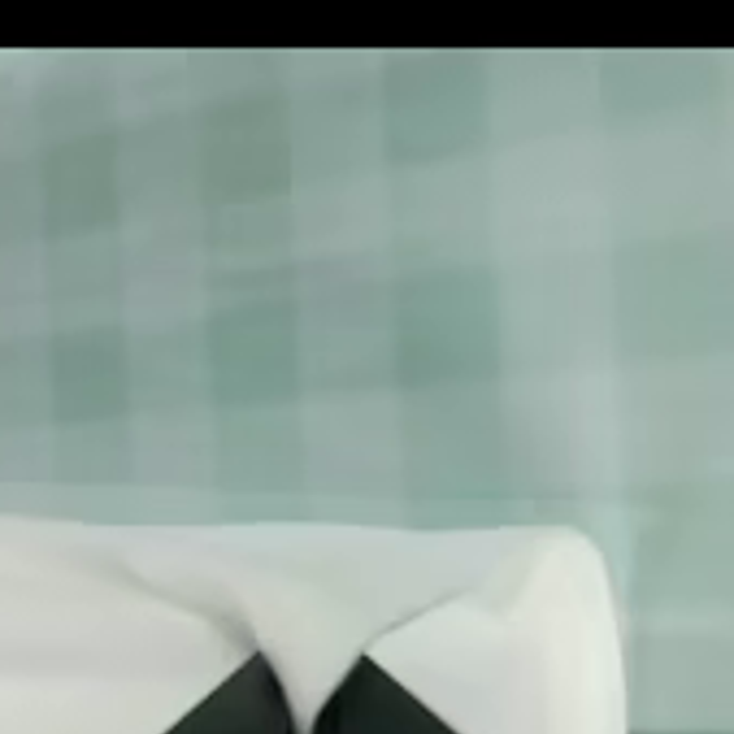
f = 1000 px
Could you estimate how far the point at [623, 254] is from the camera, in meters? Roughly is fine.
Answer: 0.36 m
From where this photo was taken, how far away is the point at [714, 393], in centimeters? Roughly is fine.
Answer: 35 cm
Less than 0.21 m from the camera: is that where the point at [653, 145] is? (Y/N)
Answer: N
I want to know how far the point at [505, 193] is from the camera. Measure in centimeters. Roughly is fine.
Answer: 38 cm
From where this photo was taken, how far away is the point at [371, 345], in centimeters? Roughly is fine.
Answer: 39 cm
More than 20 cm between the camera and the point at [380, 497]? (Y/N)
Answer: Y
